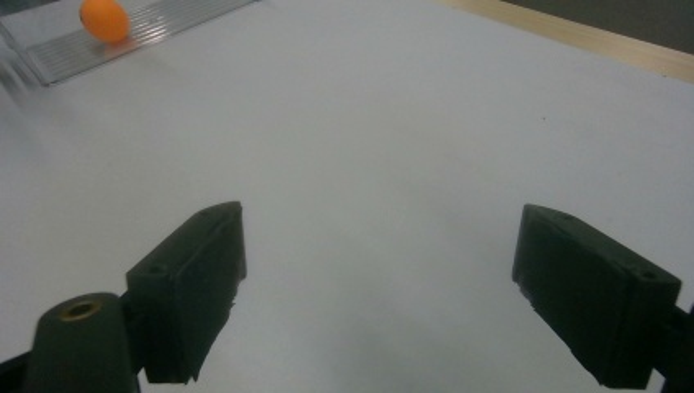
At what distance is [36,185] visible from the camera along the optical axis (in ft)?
0.800

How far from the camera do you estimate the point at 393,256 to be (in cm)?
19.8

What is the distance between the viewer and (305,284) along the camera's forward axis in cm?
19.0

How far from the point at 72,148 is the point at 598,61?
17.16 inches

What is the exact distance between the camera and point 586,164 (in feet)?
0.767

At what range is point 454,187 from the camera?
0.746 ft

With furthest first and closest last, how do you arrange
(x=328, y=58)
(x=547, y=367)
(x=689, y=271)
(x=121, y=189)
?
1. (x=328, y=58)
2. (x=121, y=189)
3. (x=689, y=271)
4. (x=547, y=367)

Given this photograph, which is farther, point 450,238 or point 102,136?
point 102,136

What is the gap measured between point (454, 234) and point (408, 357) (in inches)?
2.92

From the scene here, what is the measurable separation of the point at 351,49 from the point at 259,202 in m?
0.191

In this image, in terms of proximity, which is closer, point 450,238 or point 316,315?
point 316,315

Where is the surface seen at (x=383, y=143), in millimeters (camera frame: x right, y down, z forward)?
(27, -38, 255)

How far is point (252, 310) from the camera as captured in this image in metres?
0.182

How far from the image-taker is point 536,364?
160 millimetres

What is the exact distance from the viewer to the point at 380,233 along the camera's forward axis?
0.682 feet

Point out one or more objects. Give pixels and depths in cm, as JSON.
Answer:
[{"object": "ball", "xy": [105, 20], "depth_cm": 34.0}]

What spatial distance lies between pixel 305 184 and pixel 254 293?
0.079 meters

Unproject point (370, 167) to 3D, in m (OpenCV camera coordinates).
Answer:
(0.016, -0.019, 0.241)
